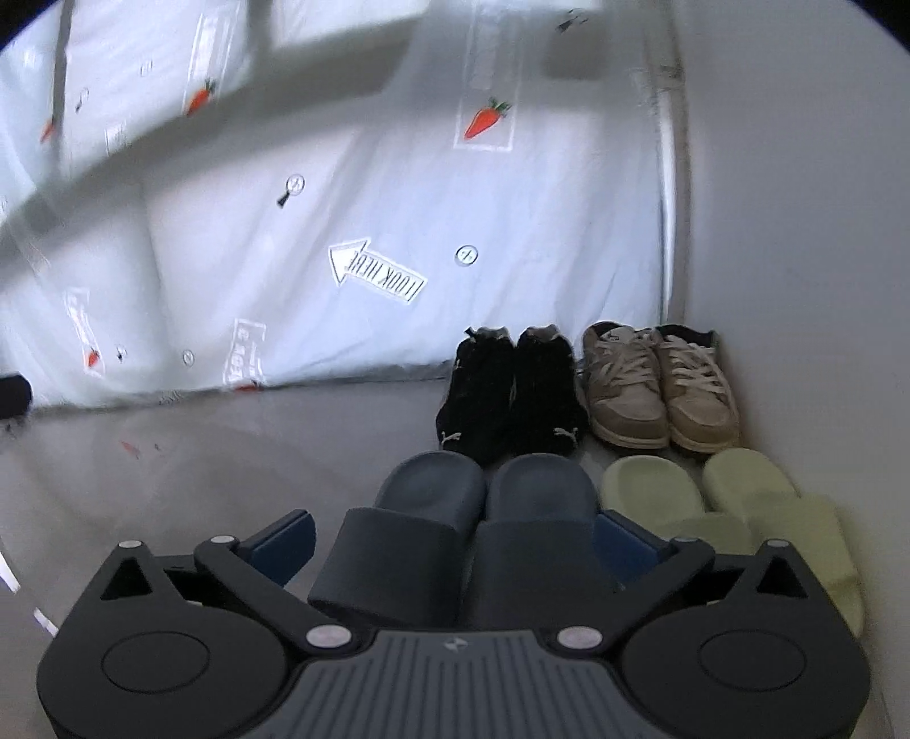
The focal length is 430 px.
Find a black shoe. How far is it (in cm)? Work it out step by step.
Location: (472, 419)
Endpoints: (447, 394), (510, 398)
Apparent size = √((510 - 447)² + (398 - 394)²) = 63 px
Physical size ≈ 7.6 cm
Depth = focal length × physical size / apparent size = 430 × 7.6 / 63 = 51.9 cm
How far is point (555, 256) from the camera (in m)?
0.586
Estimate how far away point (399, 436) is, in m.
0.520
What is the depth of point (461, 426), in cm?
47.4
